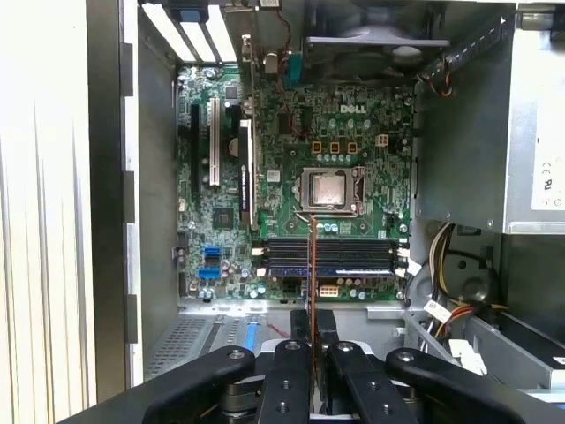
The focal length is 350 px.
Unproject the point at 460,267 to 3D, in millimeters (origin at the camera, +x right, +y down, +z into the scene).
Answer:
(198, 57, 386)

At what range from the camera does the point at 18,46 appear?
363 millimetres

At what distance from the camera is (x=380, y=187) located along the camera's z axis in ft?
1.212

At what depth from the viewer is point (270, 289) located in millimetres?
377

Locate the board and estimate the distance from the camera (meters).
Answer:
[291, 140], 0.365 meters

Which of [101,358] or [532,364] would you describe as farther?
[532,364]

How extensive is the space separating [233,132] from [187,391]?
300 millimetres

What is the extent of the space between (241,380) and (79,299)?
357 millimetres

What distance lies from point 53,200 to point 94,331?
8.88 inches

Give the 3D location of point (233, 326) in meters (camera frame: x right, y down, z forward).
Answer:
(-0.051, 0.113, 0.356)

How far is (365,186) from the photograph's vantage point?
0.369 meters

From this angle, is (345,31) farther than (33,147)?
No

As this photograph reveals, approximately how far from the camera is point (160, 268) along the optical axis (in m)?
0.327

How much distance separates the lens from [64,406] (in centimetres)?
39.5

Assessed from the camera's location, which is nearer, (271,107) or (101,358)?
(101,358)

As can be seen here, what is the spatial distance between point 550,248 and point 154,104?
0.375m

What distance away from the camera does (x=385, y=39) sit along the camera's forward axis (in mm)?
219

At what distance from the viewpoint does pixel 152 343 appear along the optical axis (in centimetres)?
30.2
